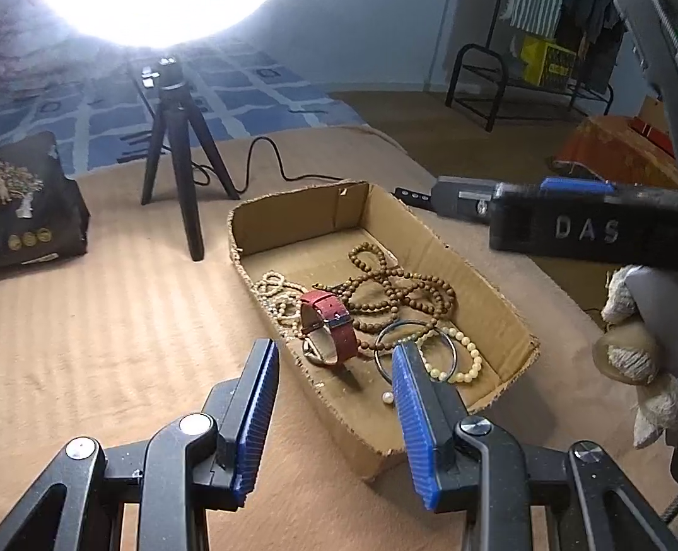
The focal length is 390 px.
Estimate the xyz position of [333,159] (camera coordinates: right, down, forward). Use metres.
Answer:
(-0.008, -0.176, 0.576)

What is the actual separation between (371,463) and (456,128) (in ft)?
5.727

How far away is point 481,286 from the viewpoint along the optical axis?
0.327 meters

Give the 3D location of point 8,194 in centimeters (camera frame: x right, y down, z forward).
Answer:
(-33.3, -7.6, 28.0)

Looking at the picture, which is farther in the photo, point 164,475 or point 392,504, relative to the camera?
point 392,504

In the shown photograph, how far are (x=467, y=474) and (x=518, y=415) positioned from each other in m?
0.275

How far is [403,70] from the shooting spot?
190.7 centimetres

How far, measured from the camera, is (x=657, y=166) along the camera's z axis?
108.0 centimetres

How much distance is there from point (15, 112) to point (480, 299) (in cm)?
106.8

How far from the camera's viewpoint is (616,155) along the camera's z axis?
123.1 centimetres

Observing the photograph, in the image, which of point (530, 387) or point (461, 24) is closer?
point (530, 387)

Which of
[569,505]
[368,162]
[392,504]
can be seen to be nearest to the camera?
[569,505]

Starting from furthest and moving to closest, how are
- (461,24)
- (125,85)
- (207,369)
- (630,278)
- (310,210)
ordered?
(461,24) > (125,85) > (310,210) > (207,369) > (630,278)

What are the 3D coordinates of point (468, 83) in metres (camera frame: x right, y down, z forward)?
(0.811, -1.174, 2.099)

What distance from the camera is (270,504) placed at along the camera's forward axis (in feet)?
0.748

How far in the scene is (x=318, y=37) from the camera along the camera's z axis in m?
1.574

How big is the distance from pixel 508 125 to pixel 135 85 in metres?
1.817

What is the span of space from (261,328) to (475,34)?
2326mm

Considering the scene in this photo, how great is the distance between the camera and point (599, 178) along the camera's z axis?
133.7cm

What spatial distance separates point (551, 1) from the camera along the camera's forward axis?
144.8cm

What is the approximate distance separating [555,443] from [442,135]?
5.042 feet

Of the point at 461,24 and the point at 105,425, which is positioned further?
the point at 461,24

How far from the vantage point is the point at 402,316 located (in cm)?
36.1
